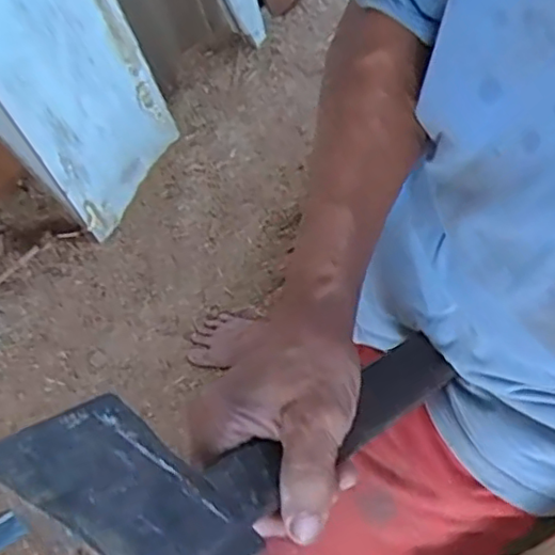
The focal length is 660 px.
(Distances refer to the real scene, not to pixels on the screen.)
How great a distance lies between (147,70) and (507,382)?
1041mm

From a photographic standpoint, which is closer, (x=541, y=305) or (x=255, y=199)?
(x=541, y=305)

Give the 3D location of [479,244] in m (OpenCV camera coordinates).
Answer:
(0.112, -0.018, 0.365)

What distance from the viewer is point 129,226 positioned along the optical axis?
51.66 inches

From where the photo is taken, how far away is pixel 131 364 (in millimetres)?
1258

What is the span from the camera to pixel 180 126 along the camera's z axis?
1.41 metres

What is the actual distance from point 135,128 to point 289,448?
1.06 metres

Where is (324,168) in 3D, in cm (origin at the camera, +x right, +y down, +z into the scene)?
(2.7, -6.1, 37.7)

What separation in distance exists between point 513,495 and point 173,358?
2.934 ft

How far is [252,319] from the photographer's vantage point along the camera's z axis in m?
1.33

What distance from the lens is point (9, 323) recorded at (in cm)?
123.0

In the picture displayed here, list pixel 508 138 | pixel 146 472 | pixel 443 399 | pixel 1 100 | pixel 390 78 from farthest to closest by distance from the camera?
pixel 1 100 > pixel 443 399 > pixel 390 78 > pixel 508 138 > pixel 146 472

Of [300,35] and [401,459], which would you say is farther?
[300,35]

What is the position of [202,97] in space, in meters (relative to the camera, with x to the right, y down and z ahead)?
(-0.161, -0.383, 1.452)

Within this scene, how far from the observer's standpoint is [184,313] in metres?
1.31

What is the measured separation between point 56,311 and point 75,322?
42 millimetres

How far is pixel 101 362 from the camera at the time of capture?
1.25 m

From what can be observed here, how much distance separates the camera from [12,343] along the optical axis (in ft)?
3.99

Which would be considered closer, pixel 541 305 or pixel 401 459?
pixel 541 305

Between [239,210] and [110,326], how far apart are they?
1.156ft

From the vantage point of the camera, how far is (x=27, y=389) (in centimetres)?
118.9

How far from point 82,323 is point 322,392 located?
100.9 centimetres

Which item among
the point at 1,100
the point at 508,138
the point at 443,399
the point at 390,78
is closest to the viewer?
the point at 508,138
